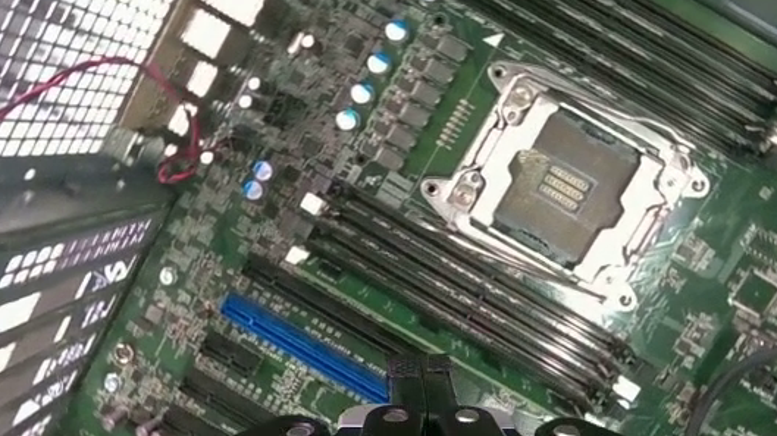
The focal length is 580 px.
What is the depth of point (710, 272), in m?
0.24
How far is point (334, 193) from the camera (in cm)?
23.6
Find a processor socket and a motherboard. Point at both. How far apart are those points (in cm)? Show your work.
Processor socket: pixel (567, 184), depth ≈ 24.0 cm
Motherboard: pixel (503, 156), depth ≈ 23.5 cm
Gap across the image ≈ 3.0 cm
Depth gap = 24.0 - 23.5 = 0.5 cm
Total distance = sqrt(gap across the image^2 + depth gap^2) = sqrt(3.0^2 + 0.5^2) = 3.0 cm
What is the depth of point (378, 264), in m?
0.25
